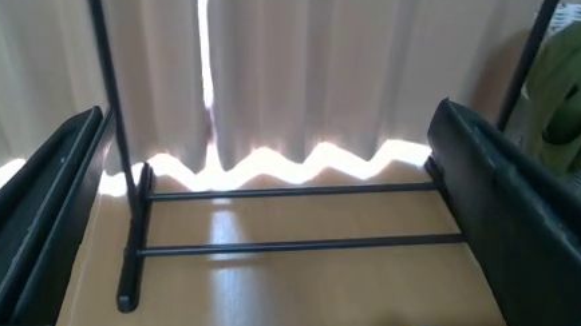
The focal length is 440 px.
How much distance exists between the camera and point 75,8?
79.5cm

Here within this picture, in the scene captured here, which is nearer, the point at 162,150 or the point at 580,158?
the point at 580,158

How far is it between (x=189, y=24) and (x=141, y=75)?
0.188m

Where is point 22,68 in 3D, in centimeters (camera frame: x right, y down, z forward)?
(-56.5, -19.8, 84.6)

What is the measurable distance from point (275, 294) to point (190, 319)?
17.0 cm

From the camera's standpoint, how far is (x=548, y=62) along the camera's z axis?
2.362ft

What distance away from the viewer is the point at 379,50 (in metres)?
0.954

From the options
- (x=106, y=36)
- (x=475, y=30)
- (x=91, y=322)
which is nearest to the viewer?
(x=106, y=36)

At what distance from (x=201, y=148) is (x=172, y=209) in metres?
0.161

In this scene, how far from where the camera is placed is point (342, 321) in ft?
2.795

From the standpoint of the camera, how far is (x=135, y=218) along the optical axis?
36.58 inches

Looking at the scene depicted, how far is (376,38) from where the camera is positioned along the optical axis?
93.9 centimetres

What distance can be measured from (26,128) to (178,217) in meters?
0.415

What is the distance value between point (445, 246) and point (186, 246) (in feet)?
1.831

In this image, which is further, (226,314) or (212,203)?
(212,203)

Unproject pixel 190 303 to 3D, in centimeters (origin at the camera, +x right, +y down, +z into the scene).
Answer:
(-19.6, 27.3, 84.8)

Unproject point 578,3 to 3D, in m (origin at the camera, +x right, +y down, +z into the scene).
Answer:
(0.607, -0.342, 0.981)

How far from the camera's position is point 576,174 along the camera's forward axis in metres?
0.768

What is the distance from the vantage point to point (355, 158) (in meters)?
1.157

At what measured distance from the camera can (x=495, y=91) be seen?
1.110 metres

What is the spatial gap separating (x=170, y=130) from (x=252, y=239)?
1.087ft

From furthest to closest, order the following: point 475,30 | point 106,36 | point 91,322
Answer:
point 475,30
point 91,322
point 106,36

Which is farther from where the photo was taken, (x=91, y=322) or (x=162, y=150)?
(x=162, y=150)
